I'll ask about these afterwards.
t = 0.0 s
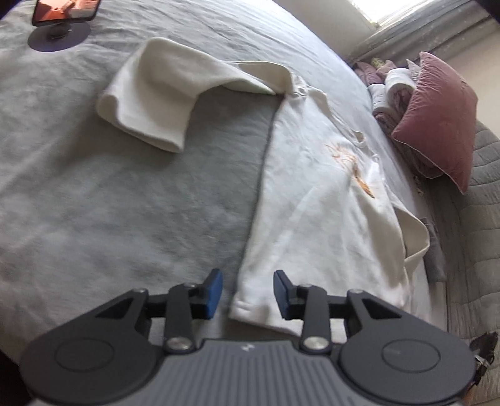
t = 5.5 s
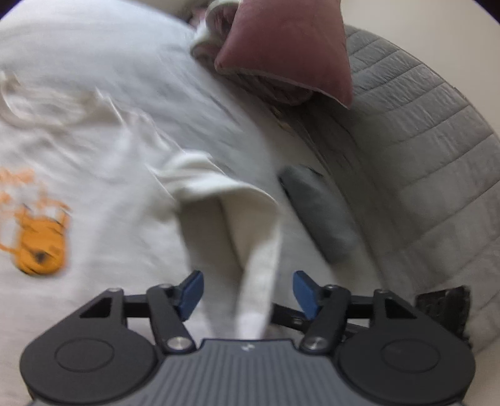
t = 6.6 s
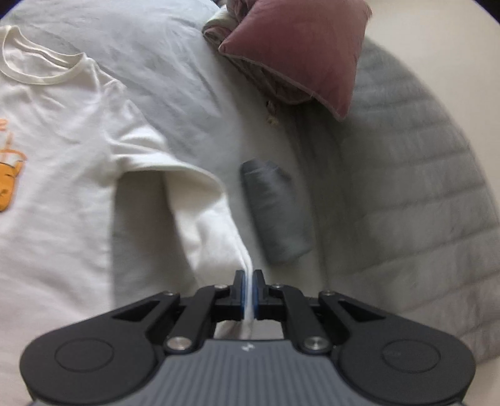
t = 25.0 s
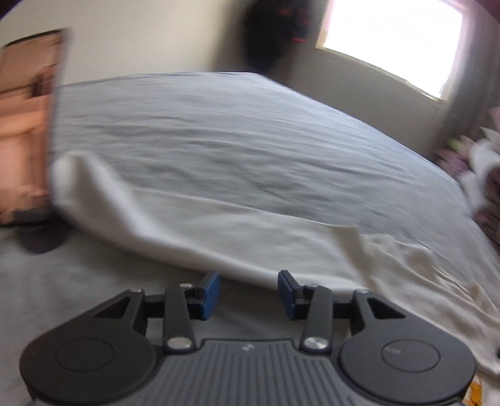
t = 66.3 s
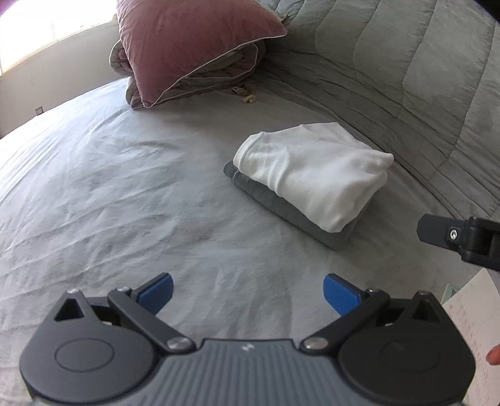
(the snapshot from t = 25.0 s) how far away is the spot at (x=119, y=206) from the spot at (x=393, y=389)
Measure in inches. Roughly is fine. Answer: The distance is about 9 inches.
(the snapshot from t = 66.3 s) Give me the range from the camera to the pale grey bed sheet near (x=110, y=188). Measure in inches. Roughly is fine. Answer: About 14 inches.
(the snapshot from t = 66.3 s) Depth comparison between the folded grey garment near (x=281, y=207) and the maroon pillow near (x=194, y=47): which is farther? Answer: The maroon pillow is more distant.
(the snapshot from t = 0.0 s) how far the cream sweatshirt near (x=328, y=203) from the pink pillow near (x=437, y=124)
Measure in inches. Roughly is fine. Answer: The distance is about 32 inches.
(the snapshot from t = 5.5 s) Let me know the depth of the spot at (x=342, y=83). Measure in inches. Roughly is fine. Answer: It's about 21 inches away.
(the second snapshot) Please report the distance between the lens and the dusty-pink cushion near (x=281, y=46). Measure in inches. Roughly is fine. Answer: I'd estimate 19 inches.
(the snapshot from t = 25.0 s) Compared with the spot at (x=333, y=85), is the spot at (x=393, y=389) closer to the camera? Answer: yes
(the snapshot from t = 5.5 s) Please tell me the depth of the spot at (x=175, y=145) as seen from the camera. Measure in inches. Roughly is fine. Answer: Looks like 11 inches.
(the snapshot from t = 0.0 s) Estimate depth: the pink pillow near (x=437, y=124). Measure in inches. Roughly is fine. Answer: Maybe 24 inches.
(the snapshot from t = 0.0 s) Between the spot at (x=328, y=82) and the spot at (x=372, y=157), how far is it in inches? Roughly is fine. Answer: It comes to 11 inches.
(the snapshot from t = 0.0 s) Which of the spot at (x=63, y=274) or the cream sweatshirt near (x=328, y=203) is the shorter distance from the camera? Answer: Going with the spot at (x=63, y=274).
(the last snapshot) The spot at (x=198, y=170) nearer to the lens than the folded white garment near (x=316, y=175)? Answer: no
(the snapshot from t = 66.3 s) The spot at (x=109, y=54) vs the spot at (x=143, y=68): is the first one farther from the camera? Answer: yes
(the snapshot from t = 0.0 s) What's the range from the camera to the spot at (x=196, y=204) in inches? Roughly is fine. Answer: That's 7 inches.
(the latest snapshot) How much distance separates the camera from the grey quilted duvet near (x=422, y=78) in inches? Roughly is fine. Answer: I'd say 11 inches.
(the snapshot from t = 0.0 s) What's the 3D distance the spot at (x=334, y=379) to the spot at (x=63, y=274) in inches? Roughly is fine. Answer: My estimate is 5 inches.
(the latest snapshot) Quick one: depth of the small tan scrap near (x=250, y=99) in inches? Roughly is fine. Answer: Looks like 23 inches.
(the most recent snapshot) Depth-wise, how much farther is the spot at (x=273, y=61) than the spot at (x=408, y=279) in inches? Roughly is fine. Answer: 16 inches farther.
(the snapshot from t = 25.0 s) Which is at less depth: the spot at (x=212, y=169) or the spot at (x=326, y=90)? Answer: The spot at (x=212, y=169) is nearer.
